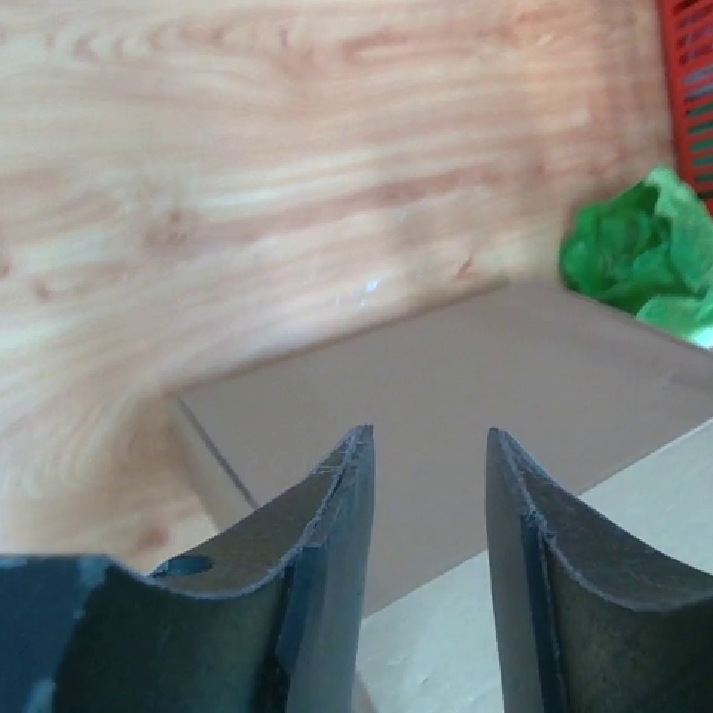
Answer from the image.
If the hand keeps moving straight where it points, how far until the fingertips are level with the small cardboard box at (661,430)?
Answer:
approx. 7.9 centimeters
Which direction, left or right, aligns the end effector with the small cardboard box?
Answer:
right
